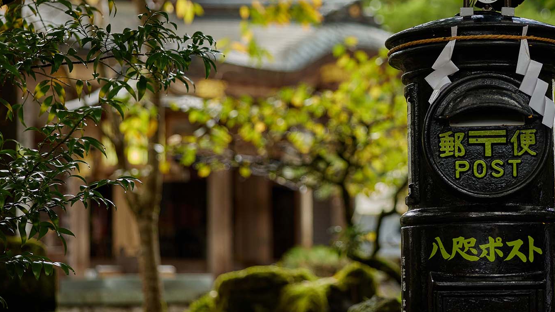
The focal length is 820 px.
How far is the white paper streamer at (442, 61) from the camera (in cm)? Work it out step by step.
Opposite edges: (457, 26), (430, 103)
Real size ≈ 35.3 cm
Apparent size = sqrt((457 - 430)^2 + (103 - 26)^2) = 82 px
Depth = focal length * real size / apparent size = 820 * 35.3 / 82 = 353.0 cm
